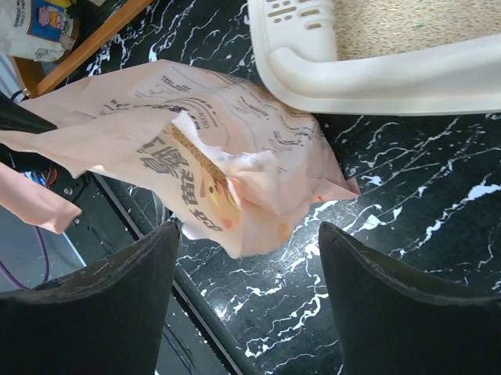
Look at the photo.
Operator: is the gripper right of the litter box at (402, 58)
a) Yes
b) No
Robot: b)
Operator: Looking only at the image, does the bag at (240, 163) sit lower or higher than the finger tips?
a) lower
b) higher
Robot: b)
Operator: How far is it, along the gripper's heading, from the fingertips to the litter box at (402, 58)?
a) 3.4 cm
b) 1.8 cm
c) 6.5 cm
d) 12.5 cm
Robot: d)
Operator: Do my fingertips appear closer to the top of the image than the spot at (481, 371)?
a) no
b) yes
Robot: b)
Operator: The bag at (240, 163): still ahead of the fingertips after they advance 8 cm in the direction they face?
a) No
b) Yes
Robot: a)
